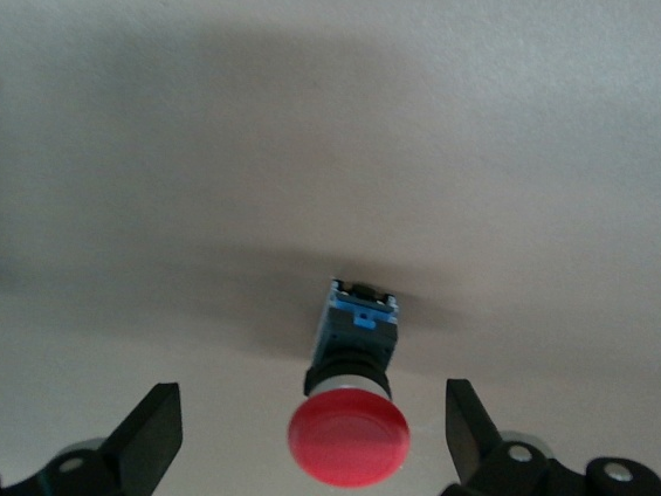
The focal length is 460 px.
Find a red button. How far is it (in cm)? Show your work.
Location: (349, 436)
Edges: (289, 438), (408, 438)
Apparent size = 408 - 289 = 119 px
Physical size ≈ 3.7 cm
Depth = focal length · physical size / apparent size = 460 · 3.7 / 119 = 14.3 cm
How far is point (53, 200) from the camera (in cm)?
19.7
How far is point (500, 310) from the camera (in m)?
0.206
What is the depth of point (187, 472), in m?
0.249
